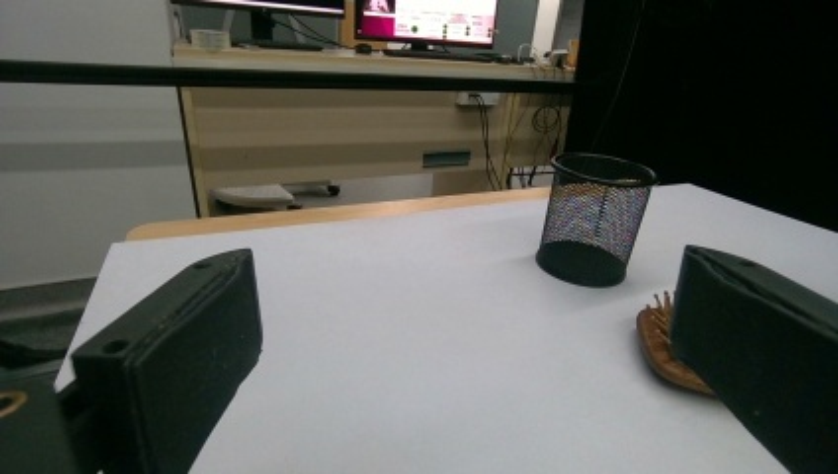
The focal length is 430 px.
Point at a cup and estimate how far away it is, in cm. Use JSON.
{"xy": [601, 190], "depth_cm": 33.9}
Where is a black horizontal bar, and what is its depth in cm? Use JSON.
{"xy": [54, 74], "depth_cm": 85.5}
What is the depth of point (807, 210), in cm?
119.8
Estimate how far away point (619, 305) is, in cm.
35.3
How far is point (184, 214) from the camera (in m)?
1.354
